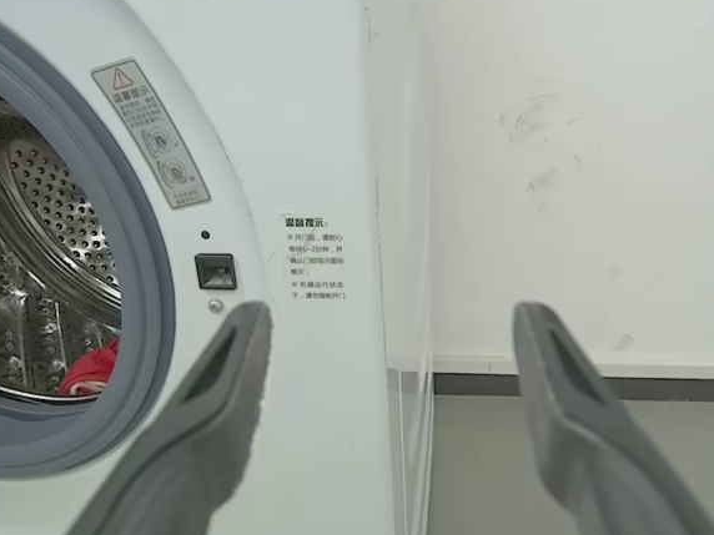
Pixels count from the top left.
Q: The surface at column 445, row 452 is how far from the surface at column 229, row 351?
A) 26.4 cm
B) 87.3 cm
C) 48.0 cm
A: B) 87.3 cm
Q: What's the camera's distance to the surface at column 445, row 452?
A) 442.0 cm
B) 91.7 cm
C) 201.4 cm
D) 41.8 cm
A: B) 91.7 cm
Q: Say the depth of the surface at column 501, row 142.
A) 18.8 cm
B) 8.7 cm
C) 87.7 cm
D) 40.6 cm
A: C) 87.7 cm
Q: The surface at column 441, row 388: how much farther than the surface at column 386, row 342?
A) 44.1 cm
B) 171.1 cm
C) 69.3 cm
D) 108.9 cm
A: C) 69.3 cm
Q: Camera-wise, the surface at column 709, row 449 or the surface at column 229, row 351, which is closer?
A) the surface at column 709, row 449
B) the surface at column 229, row 351
A: B) the surface at column 229, row 351
